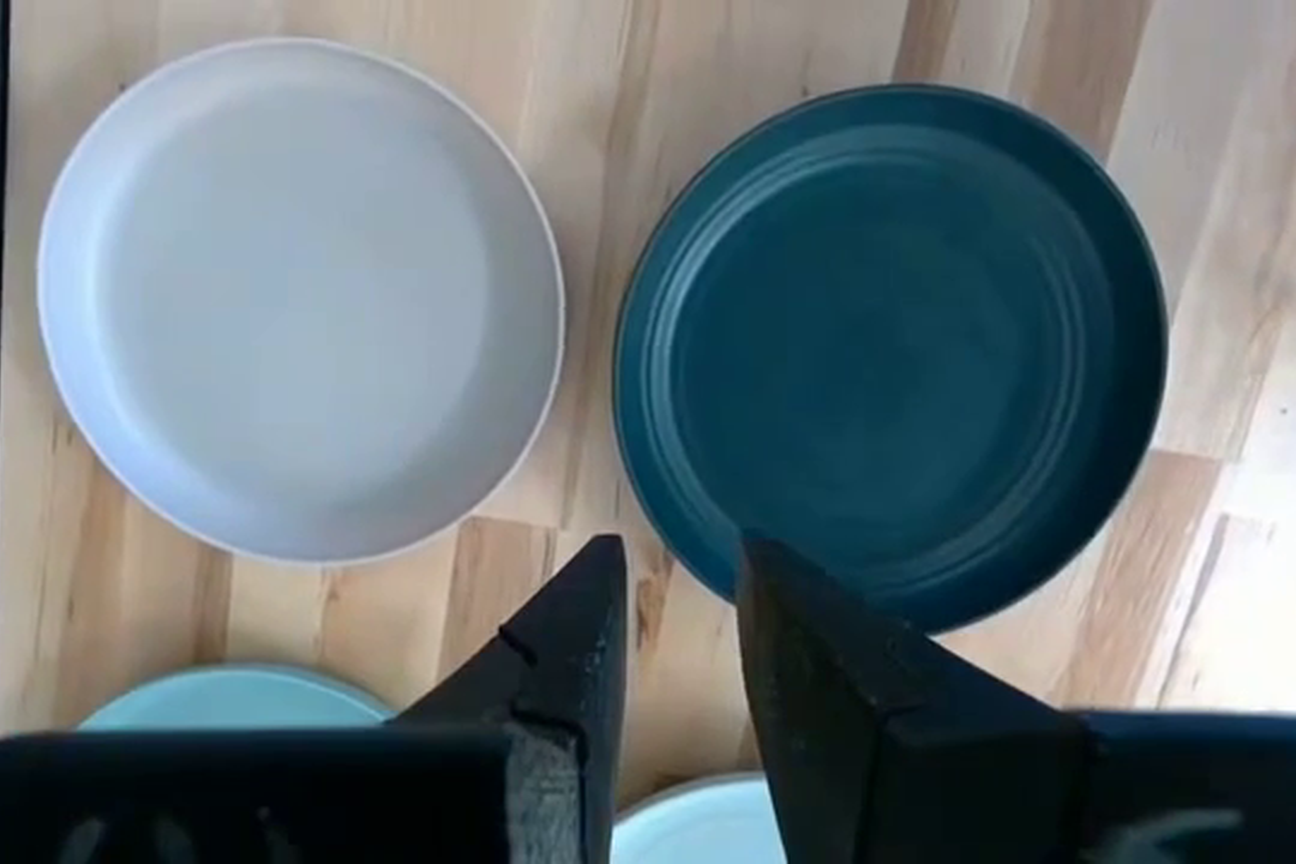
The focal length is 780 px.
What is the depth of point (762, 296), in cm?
29.1
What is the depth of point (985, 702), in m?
0.062
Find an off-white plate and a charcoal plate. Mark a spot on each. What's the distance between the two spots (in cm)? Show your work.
Off-white plate: at (296, 303), depth ≈ 29.4 cm
Charcoal plate: at (898, 349), depth ≈ 29.8 cm
Offset across the image ≈ 22.9 cm
Depth offset = 29.8 - 29.4 = 0.4 cm
Total distance = sqrt(offset across the image^2 + depth offset^2) = sqrt(22.9^2 + 0.4^2) = 22.9 cm
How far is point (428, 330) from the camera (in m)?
0.297
